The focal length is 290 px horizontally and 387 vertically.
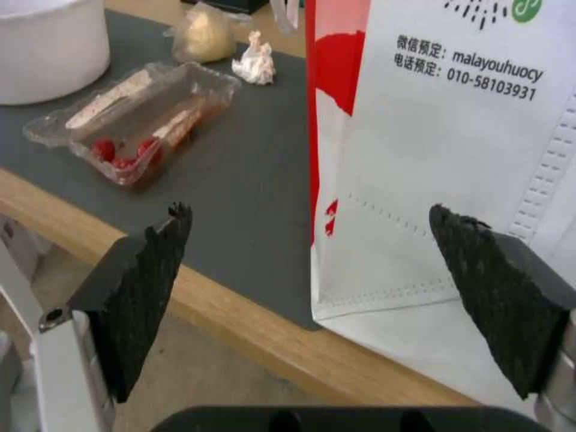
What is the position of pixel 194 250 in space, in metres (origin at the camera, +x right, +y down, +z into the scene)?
(-0.090, 0.024, 0.278)

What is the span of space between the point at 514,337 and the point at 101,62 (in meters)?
0.569

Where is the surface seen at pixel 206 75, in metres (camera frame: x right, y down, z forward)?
(-0.124, -0.159, 0.437)

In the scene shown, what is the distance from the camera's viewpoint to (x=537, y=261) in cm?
8.5

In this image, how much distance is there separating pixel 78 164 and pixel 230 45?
11.61 inches

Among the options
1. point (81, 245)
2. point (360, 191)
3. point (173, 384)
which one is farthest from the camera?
point (173, 384)

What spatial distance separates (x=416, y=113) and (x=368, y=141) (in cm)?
2.7

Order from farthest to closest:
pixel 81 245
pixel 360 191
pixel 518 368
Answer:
1. pixel 81 245
2. pixel 360 191
3. pixel 518 368

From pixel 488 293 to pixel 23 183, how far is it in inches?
17.07

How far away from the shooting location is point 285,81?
489mm

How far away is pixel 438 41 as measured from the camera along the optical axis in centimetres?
12.7

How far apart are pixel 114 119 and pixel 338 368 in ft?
1.137

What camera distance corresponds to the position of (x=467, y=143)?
136 millimetres

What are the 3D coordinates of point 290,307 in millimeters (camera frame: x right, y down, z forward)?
(1, 57, 245)

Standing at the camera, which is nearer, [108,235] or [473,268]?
[473,268]

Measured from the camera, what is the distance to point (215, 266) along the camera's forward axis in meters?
0.268

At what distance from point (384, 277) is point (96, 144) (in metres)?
0.328

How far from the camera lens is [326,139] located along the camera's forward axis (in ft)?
0.603

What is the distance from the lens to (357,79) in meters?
0.152

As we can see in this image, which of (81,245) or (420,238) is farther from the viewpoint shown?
(81,245)

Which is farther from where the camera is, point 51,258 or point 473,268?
point 51,258

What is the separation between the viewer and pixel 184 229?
11.9cm

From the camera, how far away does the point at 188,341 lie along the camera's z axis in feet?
3.381
